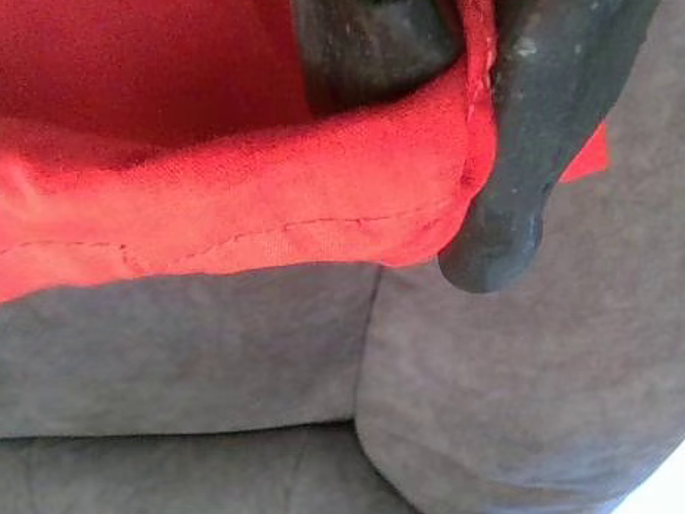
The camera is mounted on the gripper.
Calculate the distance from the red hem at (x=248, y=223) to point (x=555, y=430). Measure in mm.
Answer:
420mm
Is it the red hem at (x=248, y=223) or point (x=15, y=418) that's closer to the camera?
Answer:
the red hem at (x=248, y=223)
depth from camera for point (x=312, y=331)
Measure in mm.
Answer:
518mm
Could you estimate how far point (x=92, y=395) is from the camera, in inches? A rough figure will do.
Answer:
22in
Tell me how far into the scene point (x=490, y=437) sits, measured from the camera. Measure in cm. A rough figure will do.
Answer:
46cm
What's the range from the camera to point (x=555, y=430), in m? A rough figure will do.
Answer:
0.42m
